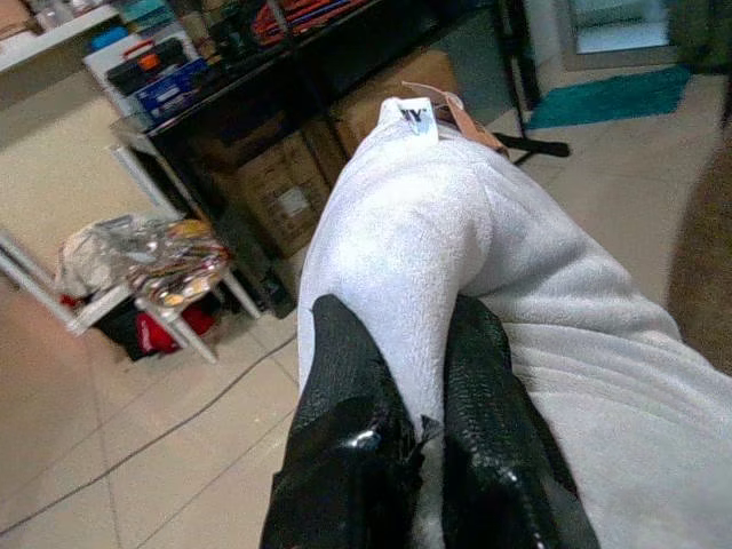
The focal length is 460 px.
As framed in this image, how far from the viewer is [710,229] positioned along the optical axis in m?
0.36

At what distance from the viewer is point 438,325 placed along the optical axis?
0.07 metres

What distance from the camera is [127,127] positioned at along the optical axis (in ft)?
4.47

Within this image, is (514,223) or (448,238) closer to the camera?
(448,238)

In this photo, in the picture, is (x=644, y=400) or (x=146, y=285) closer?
(x=644, y=400)

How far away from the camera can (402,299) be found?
0.07 metres

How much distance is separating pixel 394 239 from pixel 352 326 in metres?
0.02

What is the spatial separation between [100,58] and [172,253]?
0.72 meters

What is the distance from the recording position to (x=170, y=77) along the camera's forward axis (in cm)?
142.2

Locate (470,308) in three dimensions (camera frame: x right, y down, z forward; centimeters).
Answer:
(1.8, 0.7, 8.2)

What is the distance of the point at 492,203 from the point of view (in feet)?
0.34

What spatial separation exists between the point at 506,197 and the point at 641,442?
0.06 meters

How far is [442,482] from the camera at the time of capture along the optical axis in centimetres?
6.1

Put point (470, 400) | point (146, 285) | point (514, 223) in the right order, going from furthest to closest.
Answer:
point (146, 285) → point (514, 223) → point (470, 400)

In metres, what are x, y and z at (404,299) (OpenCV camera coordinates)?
(0.005, 0.005, 0.070)

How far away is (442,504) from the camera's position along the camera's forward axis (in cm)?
6.1

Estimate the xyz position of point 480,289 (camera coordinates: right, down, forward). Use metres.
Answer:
(0.025, 0.005, 0.104)

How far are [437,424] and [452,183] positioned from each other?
0.175 ft

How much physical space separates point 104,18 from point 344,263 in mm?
1744

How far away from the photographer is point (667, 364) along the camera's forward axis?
0.344 ft

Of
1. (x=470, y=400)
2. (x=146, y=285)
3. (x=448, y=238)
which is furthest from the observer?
(x=146, y=285)

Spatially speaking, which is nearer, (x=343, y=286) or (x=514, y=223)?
(x=343, y=286)

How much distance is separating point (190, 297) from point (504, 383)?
1.37 m
